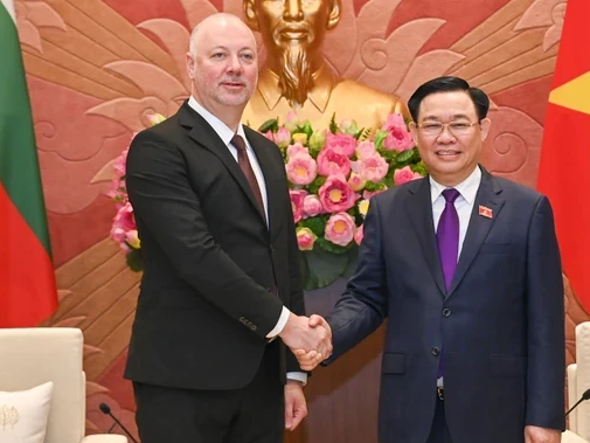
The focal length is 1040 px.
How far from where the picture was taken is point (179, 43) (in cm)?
411

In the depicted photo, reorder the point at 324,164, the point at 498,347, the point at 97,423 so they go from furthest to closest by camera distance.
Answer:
the point at 97,423 > the point at 324,164 > the point at 498,347

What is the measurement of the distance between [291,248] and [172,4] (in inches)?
73.4

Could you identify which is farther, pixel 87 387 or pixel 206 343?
pixel 87 387

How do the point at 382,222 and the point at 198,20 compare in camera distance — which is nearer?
the point at 382,222

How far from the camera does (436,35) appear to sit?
163 inches

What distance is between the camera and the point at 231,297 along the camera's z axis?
2251 millimetres

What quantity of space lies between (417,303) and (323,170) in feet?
3.42

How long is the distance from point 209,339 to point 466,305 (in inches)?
22.4

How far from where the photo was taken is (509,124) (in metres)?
4.14

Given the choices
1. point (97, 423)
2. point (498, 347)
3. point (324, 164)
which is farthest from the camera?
point (97, 423)

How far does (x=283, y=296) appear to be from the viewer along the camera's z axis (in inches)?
97.3

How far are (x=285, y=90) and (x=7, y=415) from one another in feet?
4.94

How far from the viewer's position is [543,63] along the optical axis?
163 inches

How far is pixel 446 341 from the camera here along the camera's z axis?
2253 mm

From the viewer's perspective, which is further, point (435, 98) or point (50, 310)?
point (50, 310)

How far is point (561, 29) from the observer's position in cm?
411

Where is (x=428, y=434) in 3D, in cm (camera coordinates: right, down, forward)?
(28, 45, 222)

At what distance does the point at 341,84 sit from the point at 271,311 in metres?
1.77

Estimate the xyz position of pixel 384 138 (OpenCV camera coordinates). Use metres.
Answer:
(0.29, -0.27, 3.36)

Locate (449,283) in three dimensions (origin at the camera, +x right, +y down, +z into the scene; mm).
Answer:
(341, 137, 2297)

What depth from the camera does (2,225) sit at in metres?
3.68

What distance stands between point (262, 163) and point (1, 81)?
1.55 m
